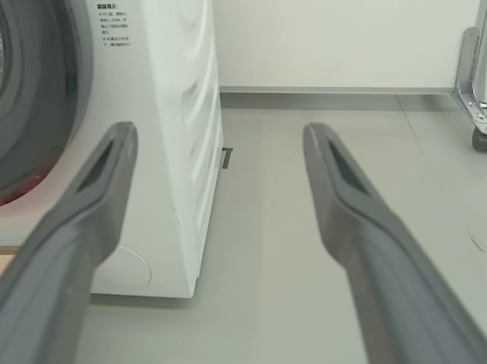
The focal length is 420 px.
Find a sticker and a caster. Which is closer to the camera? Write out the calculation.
Sticker: pixel (112, 16), depth: about 40.7 cm
Caster: pixel (483, 141), depth: about 84.7 cm
Comparison: 40.7 < 84.7
Closer to the camera: sticker
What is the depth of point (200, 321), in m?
0.591
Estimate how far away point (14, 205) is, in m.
0.538
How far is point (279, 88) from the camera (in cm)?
105.8
